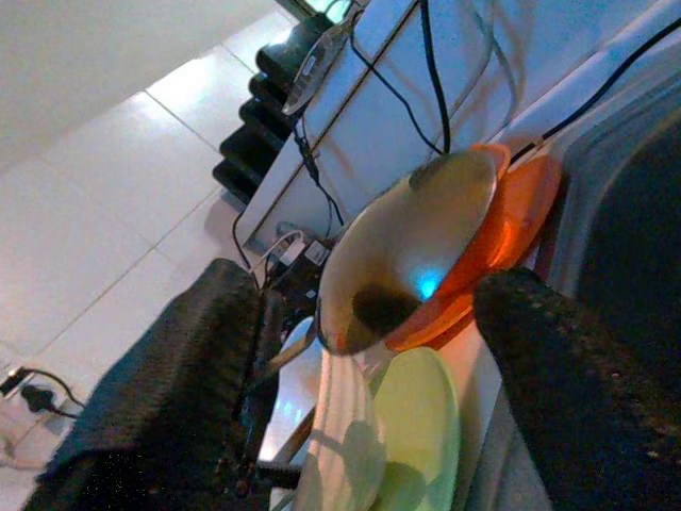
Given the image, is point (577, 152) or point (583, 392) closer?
point (583, 392)

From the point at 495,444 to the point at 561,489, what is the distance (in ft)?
0.55

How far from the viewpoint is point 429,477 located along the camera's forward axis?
224 mm

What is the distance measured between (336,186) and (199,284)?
0.58m

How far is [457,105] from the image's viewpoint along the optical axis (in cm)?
46.3

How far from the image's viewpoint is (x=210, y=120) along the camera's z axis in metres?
0.99

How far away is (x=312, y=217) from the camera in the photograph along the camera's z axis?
75.6 cm

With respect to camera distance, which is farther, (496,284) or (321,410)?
(321,410)

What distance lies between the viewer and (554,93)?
16.55 inches

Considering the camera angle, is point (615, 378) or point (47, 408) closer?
point (615, 378)

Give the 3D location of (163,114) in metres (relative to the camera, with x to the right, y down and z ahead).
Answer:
(-0.389, -0.302, 0.946)

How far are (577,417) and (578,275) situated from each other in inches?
9.23

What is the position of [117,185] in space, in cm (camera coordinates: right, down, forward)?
(-43.7, -12.8, 84.3)

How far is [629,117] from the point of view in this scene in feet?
1.11

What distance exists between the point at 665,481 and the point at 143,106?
105.3 centimetres

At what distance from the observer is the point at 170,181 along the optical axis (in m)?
0.90

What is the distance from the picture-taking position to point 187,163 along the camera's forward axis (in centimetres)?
92.8
